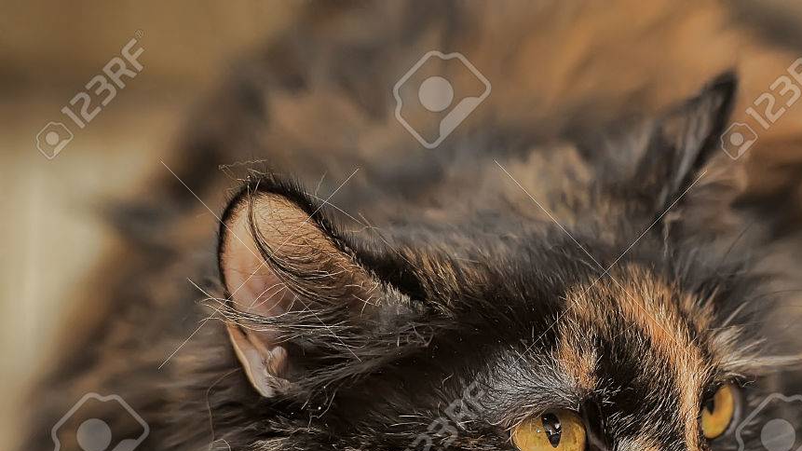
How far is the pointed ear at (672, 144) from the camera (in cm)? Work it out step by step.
Edge pixels: (612, 178), (738, 94)
Actual span ≈ 3.3 cm
Span in pixels = √((738 - 612)² + (178 - 94)²) = 151 px
Focal length ≈ 6720 px
Distance from the camera = focal length × actual span / span in pixels = 6720 × 3.3 / 151 = 146.9 cm
